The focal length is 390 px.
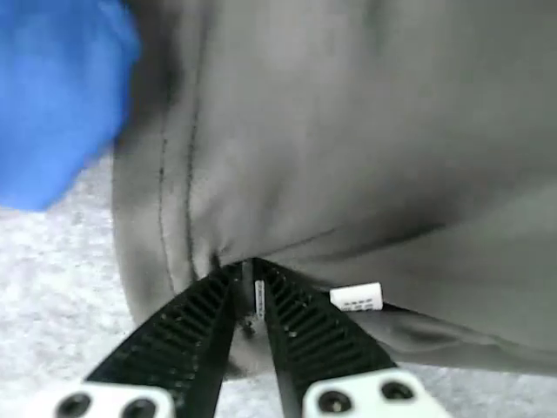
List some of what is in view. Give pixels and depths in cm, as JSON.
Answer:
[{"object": "blue shirt", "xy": [52, 97], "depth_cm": 6.9}, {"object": "olive shirt", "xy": [348, 131], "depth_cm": 10.5}]

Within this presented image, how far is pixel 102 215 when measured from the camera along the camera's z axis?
11.7cm

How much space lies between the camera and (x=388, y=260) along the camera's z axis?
0.395ft

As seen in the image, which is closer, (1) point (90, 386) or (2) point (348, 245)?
(1) point (90, 386)

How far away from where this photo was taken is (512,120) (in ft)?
0.339

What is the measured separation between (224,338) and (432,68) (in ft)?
0.287

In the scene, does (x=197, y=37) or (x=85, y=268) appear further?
(x=85, y=268)

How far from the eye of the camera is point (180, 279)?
122 mm

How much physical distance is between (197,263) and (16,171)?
2.26 inches

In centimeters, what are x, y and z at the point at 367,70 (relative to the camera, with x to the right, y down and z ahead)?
(2.5, -3.3, 9.8)

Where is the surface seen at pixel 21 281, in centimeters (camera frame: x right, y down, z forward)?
(-7.9, 2.5, 12.7)

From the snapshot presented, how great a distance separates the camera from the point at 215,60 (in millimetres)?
98

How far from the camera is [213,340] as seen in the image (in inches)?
3.74

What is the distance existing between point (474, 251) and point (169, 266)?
9.2 cm

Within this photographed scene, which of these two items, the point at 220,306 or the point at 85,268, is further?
the point at 85,268

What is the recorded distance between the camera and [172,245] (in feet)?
0.384

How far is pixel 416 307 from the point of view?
0.124 metres

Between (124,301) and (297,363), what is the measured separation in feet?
0.233
